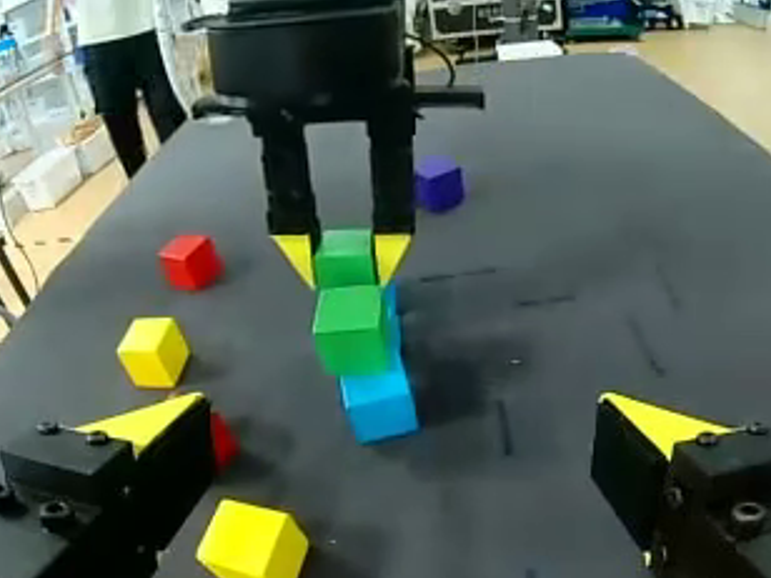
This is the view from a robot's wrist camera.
If a push sent the red cube at 191,261 sliding toward the green cube at 351,316, which direction would it head from the camera's viewpoint, right or left?
=> Right.
Trimming the image upward from its lower edge, which of the purple cube at 441,191 or the yellow cube at 251,549 is the first to be trimmed off?
=> The yellow cube.
Pulled directly away from the camera, would the red cube at 191,261 lead the way ahead of the green cube at 351,316?
=> Yes.
Suppose the image is mirrored so that its left and right trade places. Is the red cube at 191,261 then on the right or left side?
=> Right.
Measuring x from the photo's centre, increasing to the left, is the yellow cube at 251,549's horizontal error negative or positive?
=> Positive.
Rotate this picture by 180°. Which side is the purple cube at 441,191 on relative to the yellow cube at 251,549, right or left?
=> Left.
